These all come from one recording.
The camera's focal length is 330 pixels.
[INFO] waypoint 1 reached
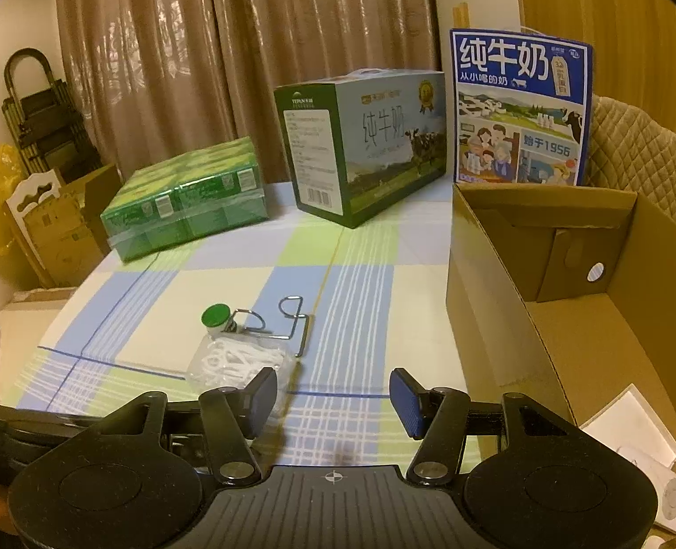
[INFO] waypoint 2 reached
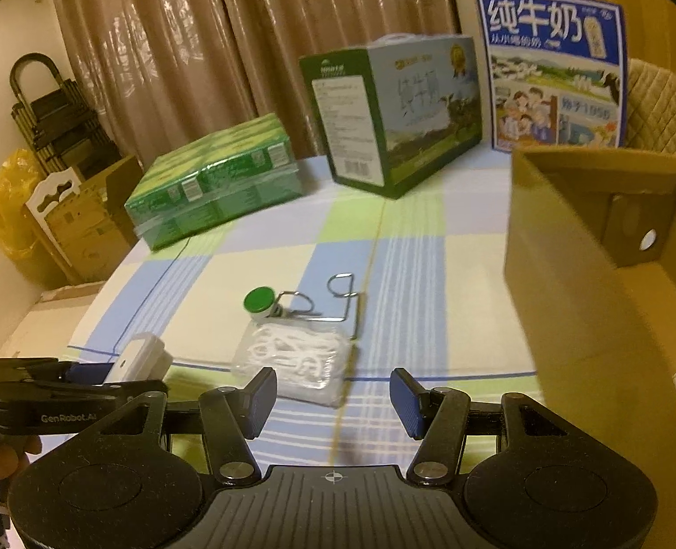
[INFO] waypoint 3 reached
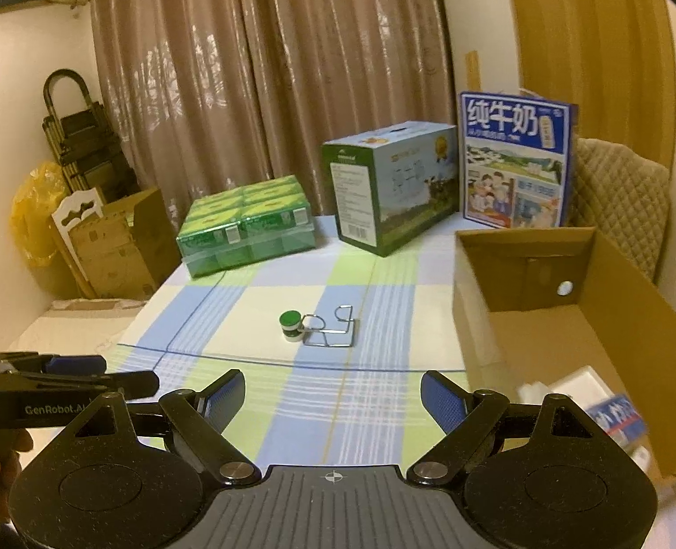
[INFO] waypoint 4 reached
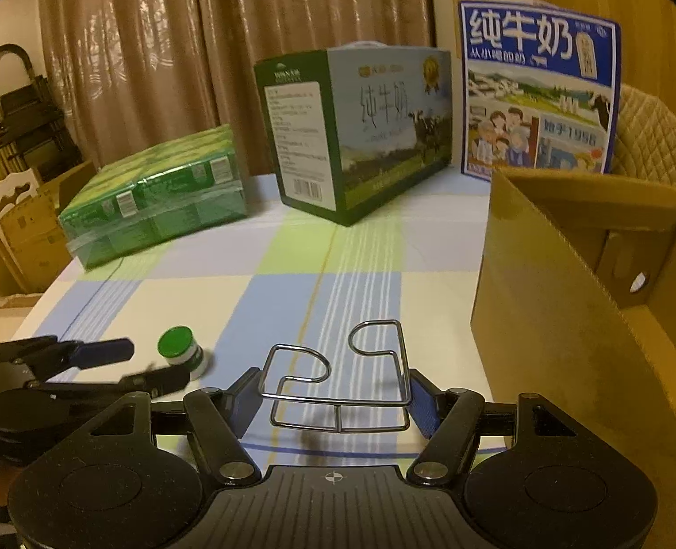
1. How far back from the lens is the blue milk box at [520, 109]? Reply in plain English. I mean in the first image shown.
The z-distance from the camera to the blue milk box at [520, 109] is 39.0 centimeters.
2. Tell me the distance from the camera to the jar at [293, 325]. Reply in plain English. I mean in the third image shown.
The distance from the camera to the jar at [293, 325] is 42.9 centimeters.
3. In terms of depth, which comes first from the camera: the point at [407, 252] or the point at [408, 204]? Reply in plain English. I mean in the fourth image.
Depth-wise, of the point at [407, 252] and the point at [408, 204], the nearer is the point at [407, 252].
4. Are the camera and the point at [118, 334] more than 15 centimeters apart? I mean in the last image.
yes
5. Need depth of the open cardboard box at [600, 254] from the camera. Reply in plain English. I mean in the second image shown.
From where the picture was taken, the open cardboard box at [600, 254] is about 10.6 centimeters away.
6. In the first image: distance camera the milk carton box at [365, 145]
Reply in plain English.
Looking through the camera, the milk carton box at [365, 145] is about 41.1 centimeters away.
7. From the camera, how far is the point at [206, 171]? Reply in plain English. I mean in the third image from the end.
The distance from the camera to the point at [206, 171] is 42.1 centimeters.
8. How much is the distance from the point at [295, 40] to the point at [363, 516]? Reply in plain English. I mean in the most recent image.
The 3D distance between the point at [295, 40] and the point at [363, 516] comes to 140.0 centimeters.
